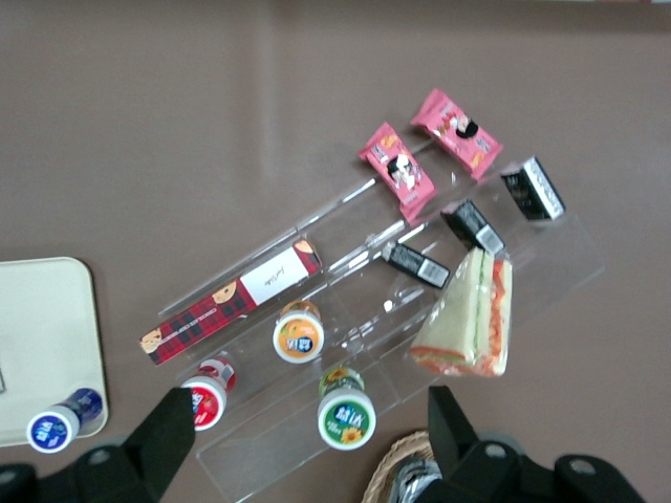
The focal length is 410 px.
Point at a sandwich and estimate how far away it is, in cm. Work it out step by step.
Location: (469, 320)
Opposite edges: (432, 309), (511, 316)
Apparent size = √((511 − 432)² + (316 − 309)²) = 79 px
Actual size ≈ 8.0 cm
Depth = focal length × actual size ÷ apparent size = 410 × 8.0 ÷ 79 = 41.5 cm
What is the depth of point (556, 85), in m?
0.604
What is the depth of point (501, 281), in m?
0.435
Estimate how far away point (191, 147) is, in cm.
58.2
